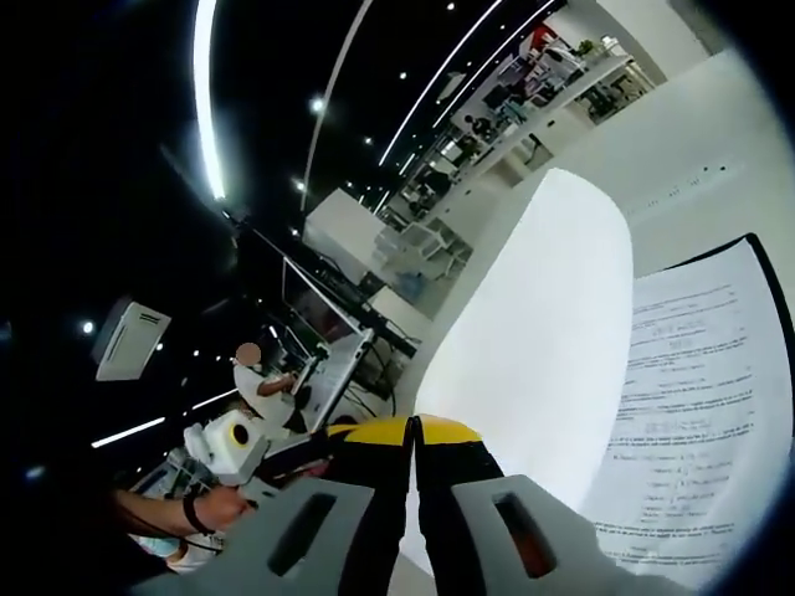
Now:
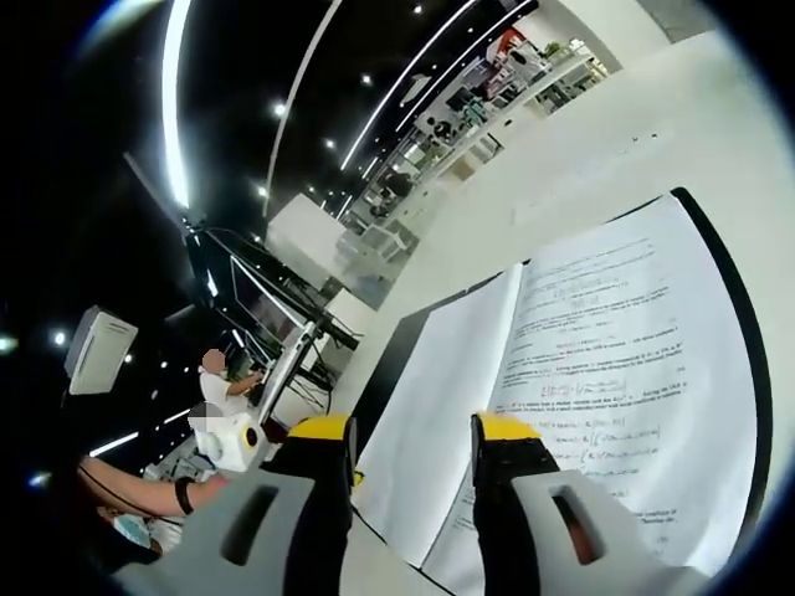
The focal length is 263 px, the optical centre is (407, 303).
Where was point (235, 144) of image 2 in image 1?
[271, 138]
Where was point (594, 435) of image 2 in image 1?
[685, 466]
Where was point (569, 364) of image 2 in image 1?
[668, 403]
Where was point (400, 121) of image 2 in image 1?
[437, 118]
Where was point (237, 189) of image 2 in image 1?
[275, 182]
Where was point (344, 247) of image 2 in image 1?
[383, 243]
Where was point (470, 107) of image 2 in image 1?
[507, 105]
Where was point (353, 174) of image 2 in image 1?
[390, 170]
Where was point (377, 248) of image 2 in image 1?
[417, 246]
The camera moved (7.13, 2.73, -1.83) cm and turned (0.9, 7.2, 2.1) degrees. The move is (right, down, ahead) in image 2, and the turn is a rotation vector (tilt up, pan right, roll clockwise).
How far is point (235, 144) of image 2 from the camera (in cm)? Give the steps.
Same point in image 1: (271, 138)
Lens distortion: too large to triangulate
Estimated depth ≈ 223.9 cm
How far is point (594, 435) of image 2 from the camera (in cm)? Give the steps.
Same point in image 1: (685, 466)
Lens distortion: too large to triangulate
Estimated depth ≈ 10.0 cm
